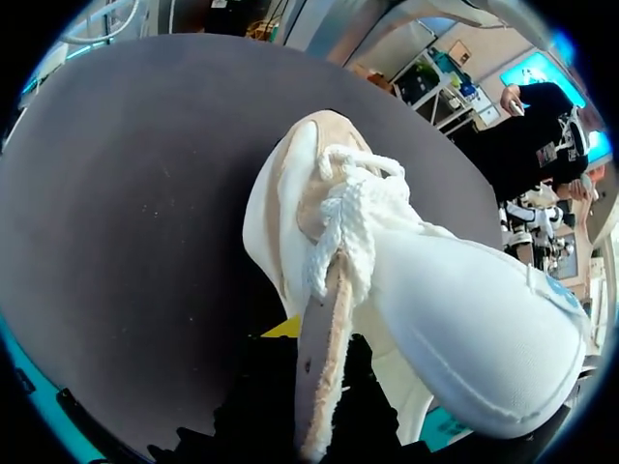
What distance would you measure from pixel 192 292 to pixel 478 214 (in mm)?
610

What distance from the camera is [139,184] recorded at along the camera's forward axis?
0.478 feet

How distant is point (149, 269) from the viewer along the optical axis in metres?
0.138

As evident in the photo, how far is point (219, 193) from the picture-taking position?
0.176 meters

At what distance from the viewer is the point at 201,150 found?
0.177m

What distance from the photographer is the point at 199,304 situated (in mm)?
150

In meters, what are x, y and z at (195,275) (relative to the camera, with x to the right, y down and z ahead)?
(-0.095, 0.033, 0.154)

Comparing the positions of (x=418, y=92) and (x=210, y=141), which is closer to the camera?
(x=210, y=141)

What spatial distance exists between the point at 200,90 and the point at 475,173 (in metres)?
0.728

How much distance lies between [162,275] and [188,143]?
0.441 ft

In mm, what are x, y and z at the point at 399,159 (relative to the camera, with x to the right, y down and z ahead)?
(149, -124, 290)

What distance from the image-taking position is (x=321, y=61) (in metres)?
0.290

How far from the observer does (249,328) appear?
161 mm

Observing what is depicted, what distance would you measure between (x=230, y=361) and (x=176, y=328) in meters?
0.056

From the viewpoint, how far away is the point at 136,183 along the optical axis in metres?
0.145

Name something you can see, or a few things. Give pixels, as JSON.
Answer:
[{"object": "laces", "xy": [354, 208]}]

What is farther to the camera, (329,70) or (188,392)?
(329,70)

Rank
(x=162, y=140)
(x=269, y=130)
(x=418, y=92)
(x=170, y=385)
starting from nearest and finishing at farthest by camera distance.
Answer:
(x=170, y=385)
(x=162, y=140)
(x=269, y=130)
(x=418, y=92)
